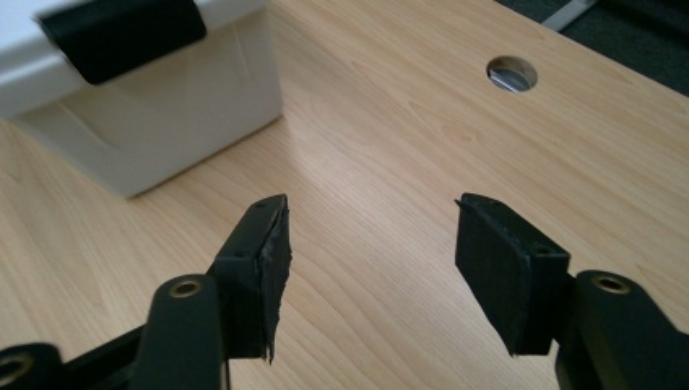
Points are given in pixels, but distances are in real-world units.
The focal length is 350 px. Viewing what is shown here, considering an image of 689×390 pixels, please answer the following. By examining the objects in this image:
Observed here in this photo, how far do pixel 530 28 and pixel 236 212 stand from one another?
1.161ft

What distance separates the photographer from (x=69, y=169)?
0.30 metres

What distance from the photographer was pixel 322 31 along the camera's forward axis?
37.6 cm

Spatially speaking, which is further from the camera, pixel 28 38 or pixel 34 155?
pixel 34 155

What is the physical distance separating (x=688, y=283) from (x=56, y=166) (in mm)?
501

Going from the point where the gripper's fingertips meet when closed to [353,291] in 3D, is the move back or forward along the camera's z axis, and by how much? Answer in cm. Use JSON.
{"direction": "forward", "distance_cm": 13.6}

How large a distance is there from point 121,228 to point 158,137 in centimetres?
8.1

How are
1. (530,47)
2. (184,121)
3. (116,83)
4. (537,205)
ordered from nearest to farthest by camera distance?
(116,83) < (184,121) < (537,205) < (530,47)

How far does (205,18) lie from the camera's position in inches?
7.79

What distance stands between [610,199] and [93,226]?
16.12 inches

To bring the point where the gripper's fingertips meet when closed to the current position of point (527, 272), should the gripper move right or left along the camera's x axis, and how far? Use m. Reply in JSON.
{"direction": "right", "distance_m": 0.028}

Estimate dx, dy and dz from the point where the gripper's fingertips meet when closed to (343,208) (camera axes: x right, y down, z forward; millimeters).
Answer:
(-9, 5, 166)

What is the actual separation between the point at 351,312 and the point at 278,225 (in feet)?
0.56

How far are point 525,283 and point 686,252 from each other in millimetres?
286

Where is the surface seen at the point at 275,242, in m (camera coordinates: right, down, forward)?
(-0.016, 0.011, 0.083)

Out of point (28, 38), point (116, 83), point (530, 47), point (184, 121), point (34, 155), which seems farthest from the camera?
point (530, 47)

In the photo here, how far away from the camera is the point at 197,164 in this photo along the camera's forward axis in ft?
0.98

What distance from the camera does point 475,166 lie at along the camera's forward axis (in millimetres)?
294

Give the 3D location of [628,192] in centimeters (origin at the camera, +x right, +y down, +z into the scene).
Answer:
(22.8, -0.2, 28.1)

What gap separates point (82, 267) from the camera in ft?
0.85

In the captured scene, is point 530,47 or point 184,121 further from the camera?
point 530,47

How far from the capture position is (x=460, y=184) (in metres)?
0.29

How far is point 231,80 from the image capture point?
256mm

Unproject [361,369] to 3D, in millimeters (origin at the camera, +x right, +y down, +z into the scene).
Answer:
(11, 112, 226)

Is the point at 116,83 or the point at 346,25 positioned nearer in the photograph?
the point at 116,83

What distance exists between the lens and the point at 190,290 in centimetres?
6.8

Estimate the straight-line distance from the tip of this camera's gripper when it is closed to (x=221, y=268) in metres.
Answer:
0.05
